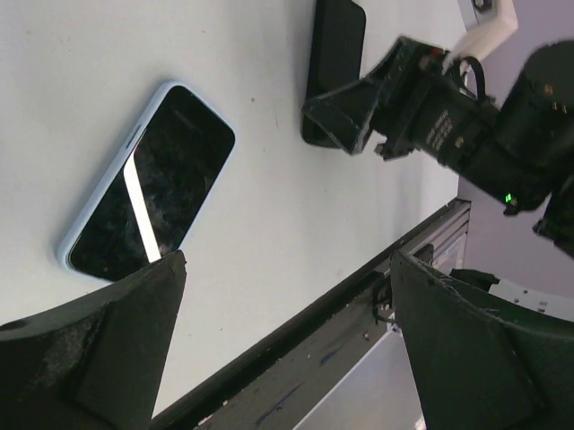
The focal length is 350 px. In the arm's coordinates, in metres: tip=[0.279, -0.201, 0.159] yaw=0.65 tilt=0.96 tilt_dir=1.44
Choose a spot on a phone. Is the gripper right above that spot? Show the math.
Phone: at (138, 215)
Going straight down, the gripper lands at: (144, 206)
Offset right in the picture ~ -0.005 m
Offset up in the picture ~ -0.006 m
Picture right, in the arm's axes = (cos(yaw), sin(yaw)) = (cos(0.65), sin(0.65)) = (0.796, 0.605)
Picture up, in the arm's axes = (-sin(yaw), cos(yaw)) = (-0.605, 0.796)
Move = offset right * picture right + offset up * picture up = -0.005 * (0.796, 0.605) + (-0.006) * (-0.605, 0.796) = (0.000, -0.008) m
New position = tip + move = (0.279, -0.201) + (0.000, -0.008) = (0.279, -0.209) m
Length of the move = sqrt(0.000**2 + (-0.008)**2) = 0.008 m
Lined up (within 0.02 m)? 0.008 < 0.02, so yes
